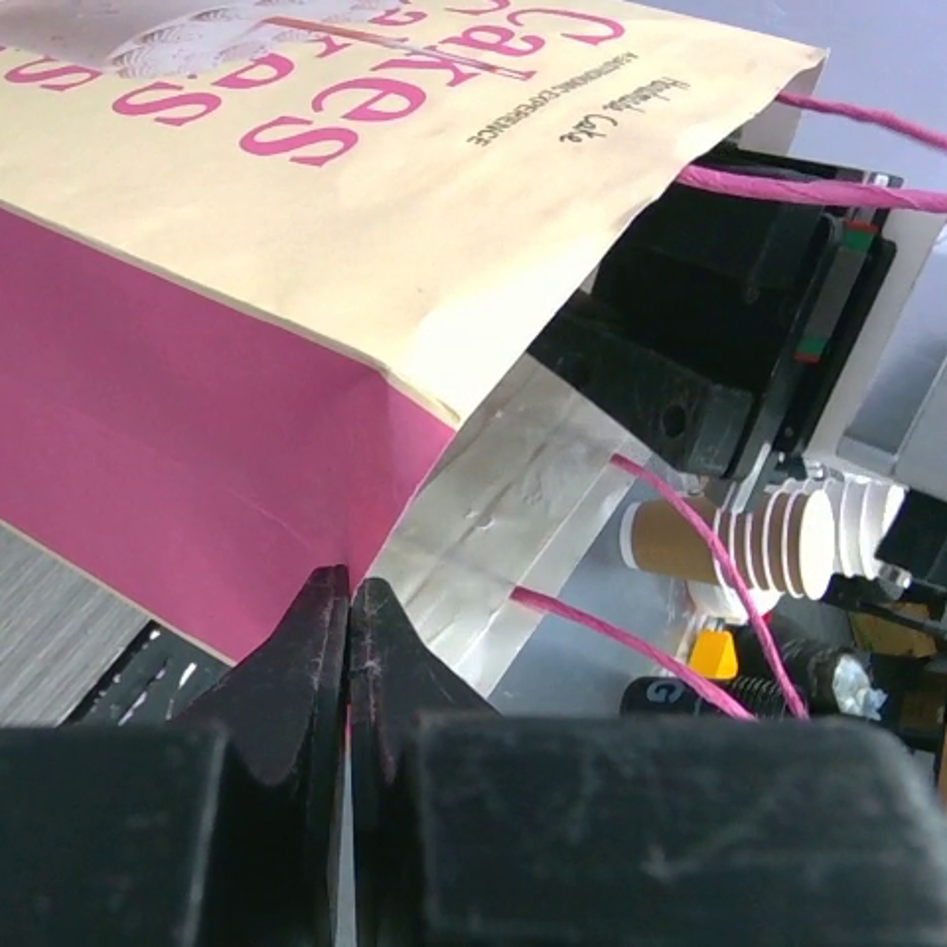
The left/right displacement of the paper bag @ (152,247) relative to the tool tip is three centimetres to the left.
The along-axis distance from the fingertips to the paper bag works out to three centimetres.
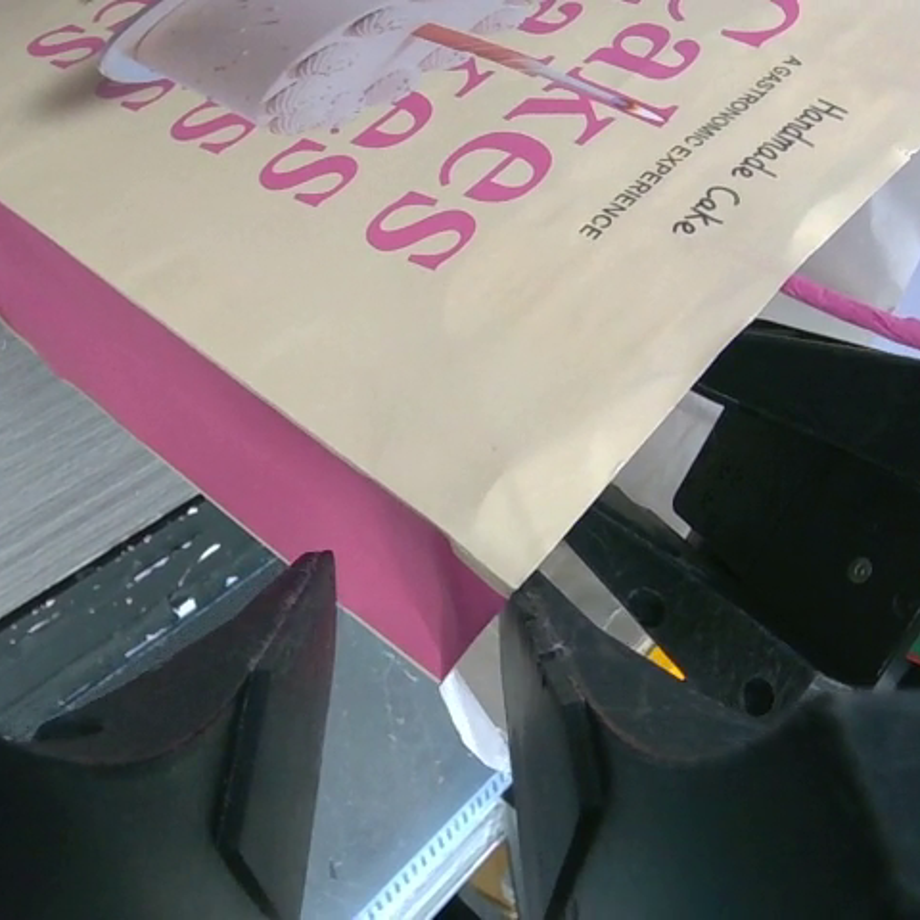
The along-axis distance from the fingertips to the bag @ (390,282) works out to four centimetres.
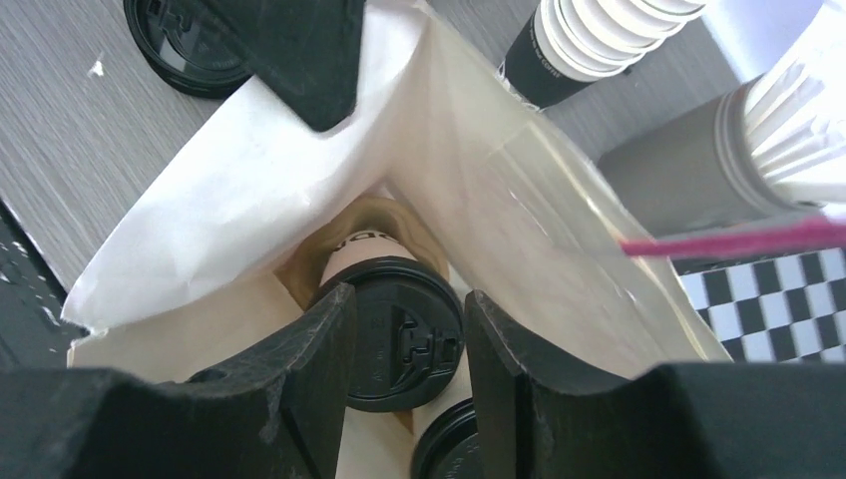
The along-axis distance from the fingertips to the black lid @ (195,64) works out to twenty-one centimetres.
